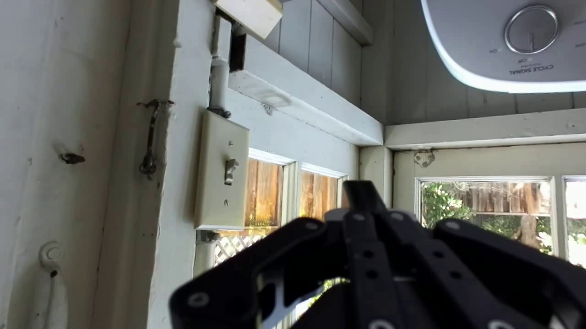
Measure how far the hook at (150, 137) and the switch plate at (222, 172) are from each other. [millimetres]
Around 74 millimetres.
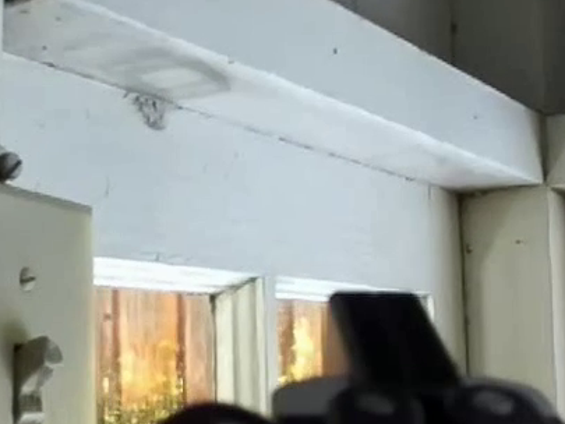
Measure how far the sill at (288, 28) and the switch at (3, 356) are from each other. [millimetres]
Around 197 millimetres.
